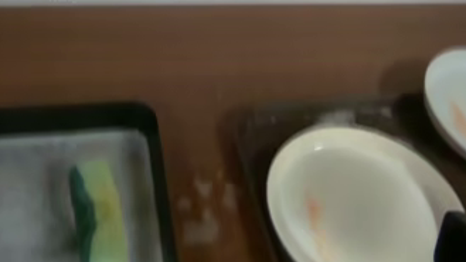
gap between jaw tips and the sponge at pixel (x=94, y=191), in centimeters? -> 28.5 cm
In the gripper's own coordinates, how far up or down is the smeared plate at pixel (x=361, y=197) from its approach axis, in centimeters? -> 22.8 cm down
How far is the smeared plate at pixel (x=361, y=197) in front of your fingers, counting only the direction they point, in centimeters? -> 27.7 cm
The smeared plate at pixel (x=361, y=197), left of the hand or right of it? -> right
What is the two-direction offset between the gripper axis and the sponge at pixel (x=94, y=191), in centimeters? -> 9.3 cm left / 16.6 cm down
